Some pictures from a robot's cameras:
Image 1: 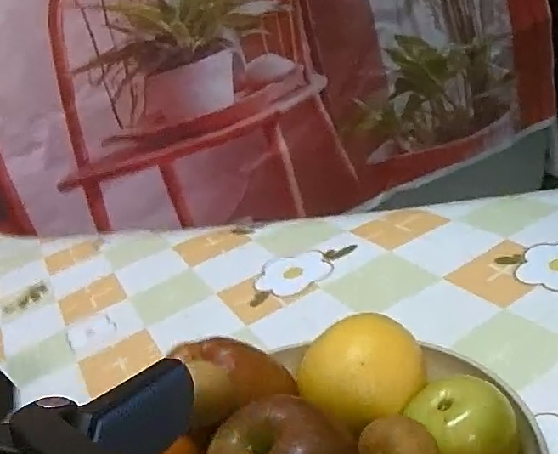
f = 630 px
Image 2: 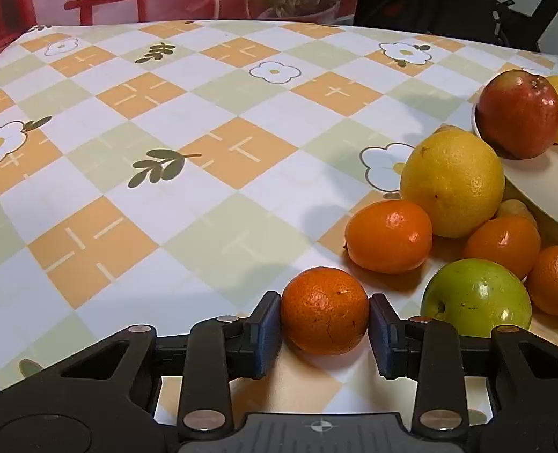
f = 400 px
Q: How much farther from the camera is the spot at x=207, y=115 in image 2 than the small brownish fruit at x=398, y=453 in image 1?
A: 7.7 cm
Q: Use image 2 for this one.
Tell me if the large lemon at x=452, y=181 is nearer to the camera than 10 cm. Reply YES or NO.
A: NO
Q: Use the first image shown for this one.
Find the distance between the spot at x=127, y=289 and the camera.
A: ~48.5 cm
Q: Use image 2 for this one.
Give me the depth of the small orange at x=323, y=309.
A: ~13.8 cm
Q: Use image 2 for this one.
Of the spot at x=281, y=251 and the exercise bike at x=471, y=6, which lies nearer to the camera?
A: the spot at x=281, y=251
